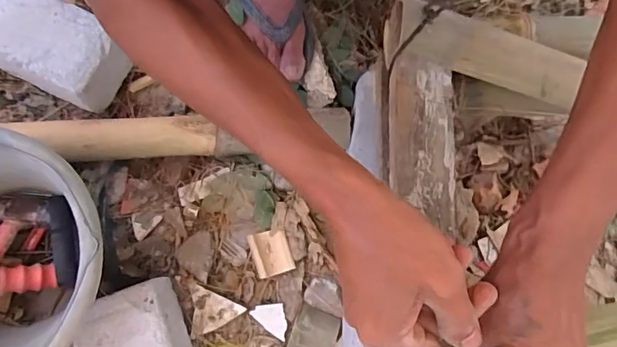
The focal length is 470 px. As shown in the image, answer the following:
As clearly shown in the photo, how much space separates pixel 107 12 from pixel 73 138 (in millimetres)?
265

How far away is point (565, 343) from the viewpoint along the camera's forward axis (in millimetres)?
314

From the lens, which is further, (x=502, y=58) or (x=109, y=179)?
(x=109, y=179)

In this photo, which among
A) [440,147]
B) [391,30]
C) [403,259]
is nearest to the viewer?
[403,259]

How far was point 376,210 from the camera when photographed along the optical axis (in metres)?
0.297

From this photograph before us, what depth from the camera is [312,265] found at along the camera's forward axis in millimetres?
622

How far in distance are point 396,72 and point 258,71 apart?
196mm

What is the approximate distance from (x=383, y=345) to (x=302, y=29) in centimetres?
45.2

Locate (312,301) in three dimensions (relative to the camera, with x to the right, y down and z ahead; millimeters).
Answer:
(3, 166, 614)

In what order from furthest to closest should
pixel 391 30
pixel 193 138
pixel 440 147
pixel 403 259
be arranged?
1. pixel 193 138
2. pixel 391 30
3. pixel 440 147
4. pixel 403 259

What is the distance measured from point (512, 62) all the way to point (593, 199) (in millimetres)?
190

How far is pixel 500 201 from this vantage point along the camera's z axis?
648 mm

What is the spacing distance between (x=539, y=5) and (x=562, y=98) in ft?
0.931

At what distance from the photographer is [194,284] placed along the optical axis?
599 mm

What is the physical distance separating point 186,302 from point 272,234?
141mm

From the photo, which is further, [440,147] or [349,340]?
[349,340]

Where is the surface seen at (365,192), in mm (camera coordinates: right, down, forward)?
(35, 12, 299)

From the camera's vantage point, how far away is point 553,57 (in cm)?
46.3

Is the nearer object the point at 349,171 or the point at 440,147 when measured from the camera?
the point at 349,171

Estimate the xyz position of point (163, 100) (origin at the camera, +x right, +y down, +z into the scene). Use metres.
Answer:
(-0.204, -0.101, 0.640)

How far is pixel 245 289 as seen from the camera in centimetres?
60.6

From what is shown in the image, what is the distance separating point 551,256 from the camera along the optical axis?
33.2cm

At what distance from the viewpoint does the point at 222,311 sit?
23.29 inches
